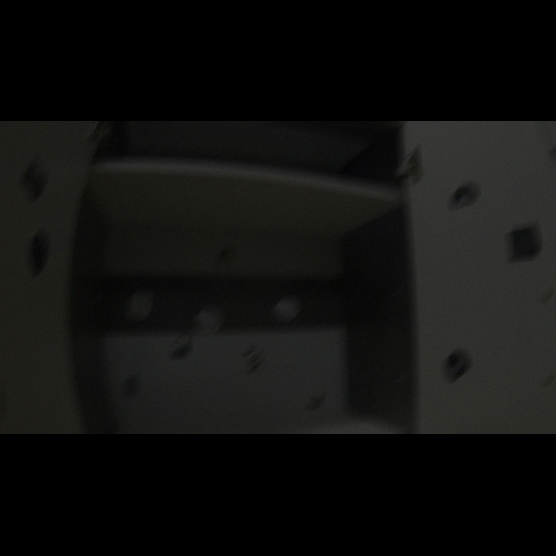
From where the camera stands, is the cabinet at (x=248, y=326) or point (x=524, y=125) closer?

Point (x=524, y=125).

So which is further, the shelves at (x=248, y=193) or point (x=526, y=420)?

The shelves at (x=248, y=193).

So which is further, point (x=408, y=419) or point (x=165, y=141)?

Point (x=165, y=141).

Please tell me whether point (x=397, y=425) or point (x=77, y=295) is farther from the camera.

Point (x=397, y=425).

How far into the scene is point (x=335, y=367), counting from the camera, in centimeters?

About 68.8 centimeters.

